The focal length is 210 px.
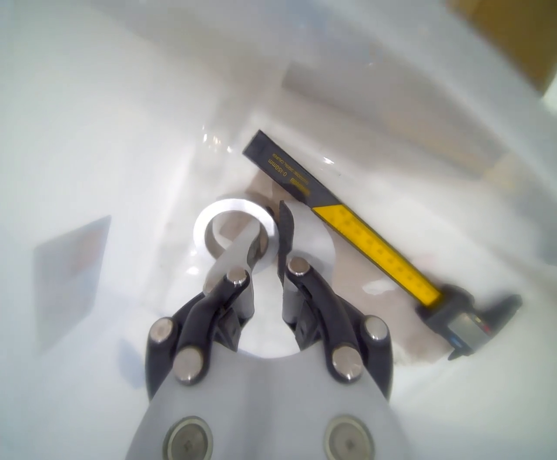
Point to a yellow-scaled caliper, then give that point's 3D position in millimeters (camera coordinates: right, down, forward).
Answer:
(360, 234), at (53, 8, 127)

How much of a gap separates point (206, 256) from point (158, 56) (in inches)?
4.55

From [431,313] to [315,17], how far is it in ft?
0.626

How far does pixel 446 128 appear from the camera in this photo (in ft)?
0.374

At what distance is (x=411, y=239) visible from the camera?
137 millimetres

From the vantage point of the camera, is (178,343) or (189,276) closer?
(178,343)

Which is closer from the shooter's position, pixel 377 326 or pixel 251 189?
pixel 377 326

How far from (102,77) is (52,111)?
4.2cm

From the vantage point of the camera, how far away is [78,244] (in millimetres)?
147

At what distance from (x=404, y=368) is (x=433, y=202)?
0.493 feet

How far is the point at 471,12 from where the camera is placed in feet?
0.308

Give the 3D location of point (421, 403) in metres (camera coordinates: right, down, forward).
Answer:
(0.149, 0.182, 0.193)

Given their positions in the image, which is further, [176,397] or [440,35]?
[440,35]

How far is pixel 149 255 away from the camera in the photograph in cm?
14.8

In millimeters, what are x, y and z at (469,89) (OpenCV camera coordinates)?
(111, -74, 108)

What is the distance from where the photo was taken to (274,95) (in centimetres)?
11.1

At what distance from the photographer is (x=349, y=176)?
0.124m

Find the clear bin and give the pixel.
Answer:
(131,130)

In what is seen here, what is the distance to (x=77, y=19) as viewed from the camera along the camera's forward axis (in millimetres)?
101
